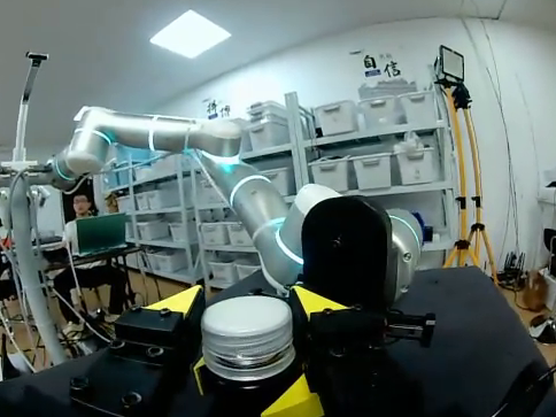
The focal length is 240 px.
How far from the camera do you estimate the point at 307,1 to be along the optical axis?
5.036 ft

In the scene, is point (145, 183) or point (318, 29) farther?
point (145, 183)

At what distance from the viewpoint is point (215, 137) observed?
574mm

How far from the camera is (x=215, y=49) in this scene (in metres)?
2.17

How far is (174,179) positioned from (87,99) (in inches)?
75.17

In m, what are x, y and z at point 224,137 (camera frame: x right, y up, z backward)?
(-0.131, 0.179, -0.578)

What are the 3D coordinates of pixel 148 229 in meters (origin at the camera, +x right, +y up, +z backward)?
(-1.613, -0.267, -2.729)

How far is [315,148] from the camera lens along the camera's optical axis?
1.85m

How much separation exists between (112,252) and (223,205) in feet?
3.70

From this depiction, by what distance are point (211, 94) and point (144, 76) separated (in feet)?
3.07

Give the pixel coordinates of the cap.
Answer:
(247, 334)

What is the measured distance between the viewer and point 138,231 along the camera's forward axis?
9.349ft

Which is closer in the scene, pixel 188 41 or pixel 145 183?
pixel 188 41

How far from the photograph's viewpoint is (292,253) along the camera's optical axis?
1.123 ft

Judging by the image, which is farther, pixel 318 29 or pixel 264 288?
pixel 318 29

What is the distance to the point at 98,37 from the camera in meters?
1.39

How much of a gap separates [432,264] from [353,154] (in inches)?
48.05

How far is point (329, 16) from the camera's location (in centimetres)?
173.7
